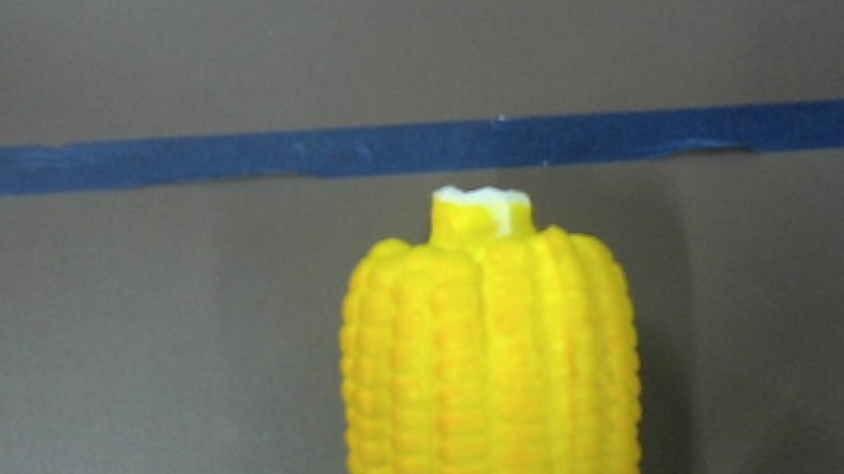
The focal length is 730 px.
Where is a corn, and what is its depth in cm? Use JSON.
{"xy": [493, 455], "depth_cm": 11.0}
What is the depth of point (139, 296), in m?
0.149
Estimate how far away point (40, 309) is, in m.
0.148
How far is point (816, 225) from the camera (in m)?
0.152
